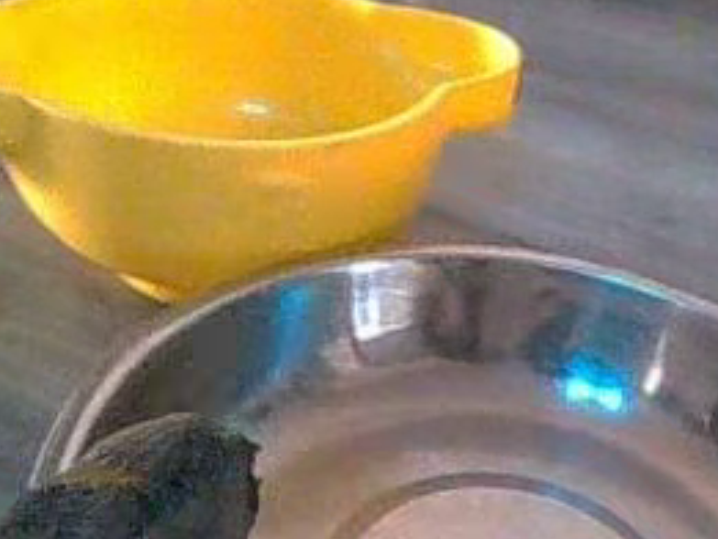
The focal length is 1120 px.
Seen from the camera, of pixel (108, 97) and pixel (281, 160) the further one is pixel (108, 97).
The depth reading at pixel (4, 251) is 29.7 centimeters.
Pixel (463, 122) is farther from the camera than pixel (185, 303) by 3.9 centimeters.
